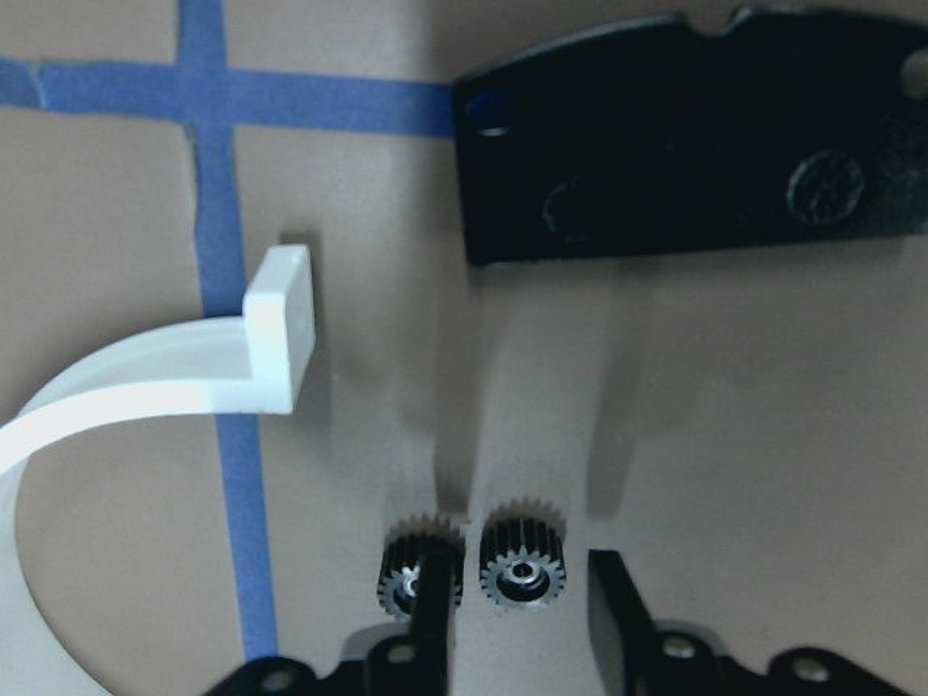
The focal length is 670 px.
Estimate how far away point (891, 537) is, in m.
0.172
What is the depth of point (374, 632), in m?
0.177
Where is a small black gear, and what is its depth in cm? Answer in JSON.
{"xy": [524, 573], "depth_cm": 16.9}
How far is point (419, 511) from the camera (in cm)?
17.0
